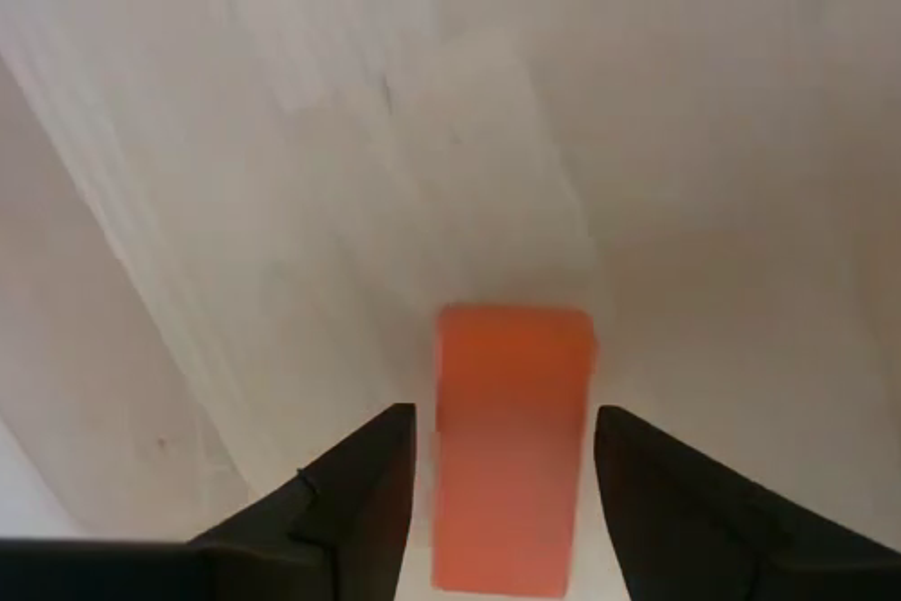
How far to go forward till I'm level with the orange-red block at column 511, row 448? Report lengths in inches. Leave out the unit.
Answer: 0.3
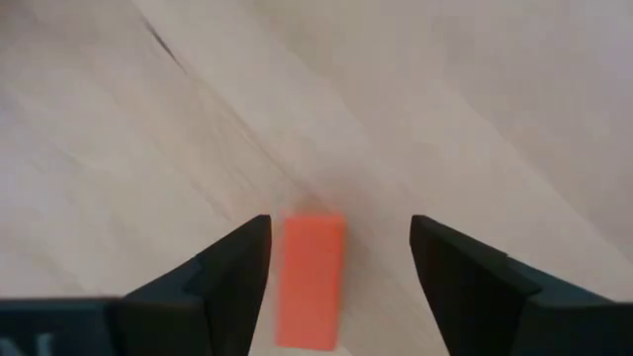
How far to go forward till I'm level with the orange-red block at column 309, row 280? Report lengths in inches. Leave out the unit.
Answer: 0.6
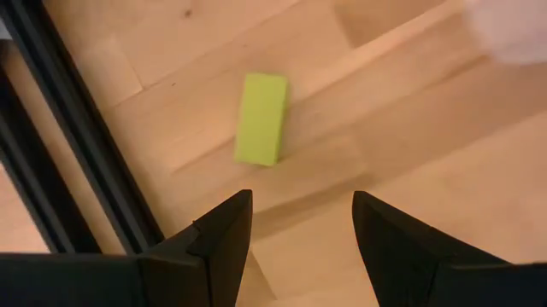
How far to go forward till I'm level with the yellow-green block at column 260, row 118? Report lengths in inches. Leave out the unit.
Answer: 3.5
